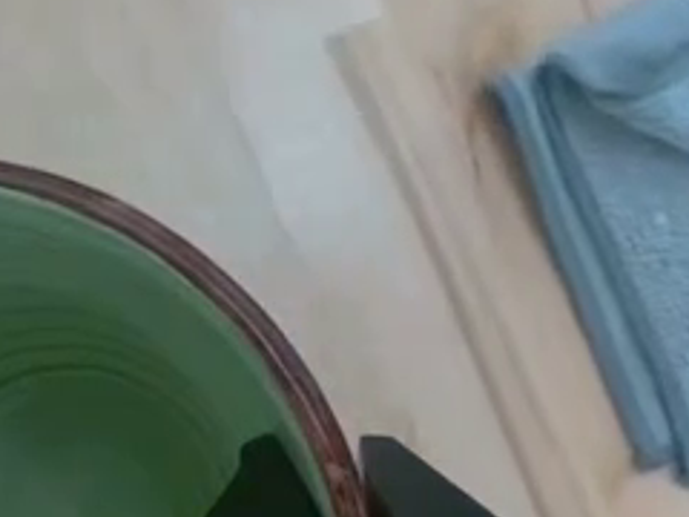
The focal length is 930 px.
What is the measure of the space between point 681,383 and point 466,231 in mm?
73

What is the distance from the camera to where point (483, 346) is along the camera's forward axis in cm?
27.4

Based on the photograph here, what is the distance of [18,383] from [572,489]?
0.179 meters

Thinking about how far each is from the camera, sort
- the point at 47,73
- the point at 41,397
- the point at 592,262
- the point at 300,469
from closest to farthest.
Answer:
the point at 300,469 → the point at 41,397 → the point at 47,73 → the point at 592,262

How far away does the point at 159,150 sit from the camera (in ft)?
0.841

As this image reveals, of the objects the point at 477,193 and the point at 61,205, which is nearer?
the point at 61,205

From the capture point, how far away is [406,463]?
98mm

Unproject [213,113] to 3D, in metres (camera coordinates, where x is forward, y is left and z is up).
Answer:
(0.262, 0.038, 0.041)

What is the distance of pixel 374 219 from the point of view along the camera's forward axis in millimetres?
271

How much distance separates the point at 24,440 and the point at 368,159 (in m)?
0.145

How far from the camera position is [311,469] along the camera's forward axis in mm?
92

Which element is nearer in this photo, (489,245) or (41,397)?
(41,397)

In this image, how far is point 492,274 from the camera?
0.277 m

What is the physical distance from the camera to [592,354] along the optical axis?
28.2cm

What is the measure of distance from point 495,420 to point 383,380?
35 mm

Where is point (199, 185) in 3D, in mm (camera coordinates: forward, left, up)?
(258, 41, 20)

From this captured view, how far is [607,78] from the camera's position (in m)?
0.270

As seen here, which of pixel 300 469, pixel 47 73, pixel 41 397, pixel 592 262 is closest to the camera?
pixel 300 469

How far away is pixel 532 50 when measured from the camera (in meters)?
0.290

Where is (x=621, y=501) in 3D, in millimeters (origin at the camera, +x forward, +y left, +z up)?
(279, -79, -71)

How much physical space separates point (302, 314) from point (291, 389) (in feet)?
0.555

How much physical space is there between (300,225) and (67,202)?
0.553 ft
